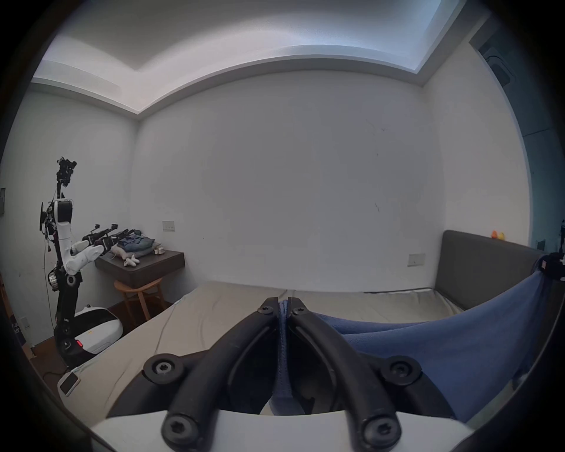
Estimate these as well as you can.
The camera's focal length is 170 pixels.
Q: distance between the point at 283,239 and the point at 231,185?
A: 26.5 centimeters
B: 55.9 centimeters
B
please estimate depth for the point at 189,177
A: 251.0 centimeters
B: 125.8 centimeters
B
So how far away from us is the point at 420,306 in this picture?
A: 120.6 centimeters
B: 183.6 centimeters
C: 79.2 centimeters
C
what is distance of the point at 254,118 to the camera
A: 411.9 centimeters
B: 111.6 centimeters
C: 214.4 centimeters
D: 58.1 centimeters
B
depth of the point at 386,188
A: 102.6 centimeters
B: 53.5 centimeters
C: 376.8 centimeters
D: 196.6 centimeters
A
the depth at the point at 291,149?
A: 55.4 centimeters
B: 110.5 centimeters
B
